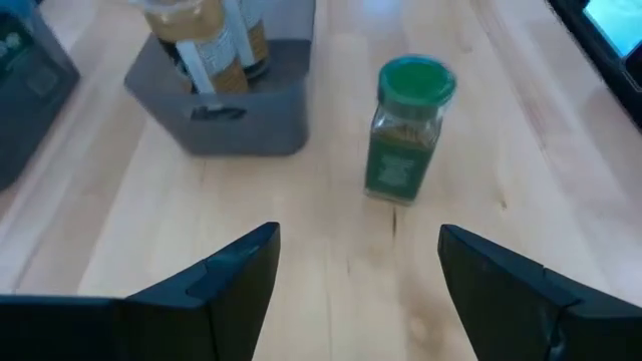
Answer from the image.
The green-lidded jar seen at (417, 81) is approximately 1.6 in in width.
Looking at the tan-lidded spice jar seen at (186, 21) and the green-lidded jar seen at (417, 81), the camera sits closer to the green-lidded jar.
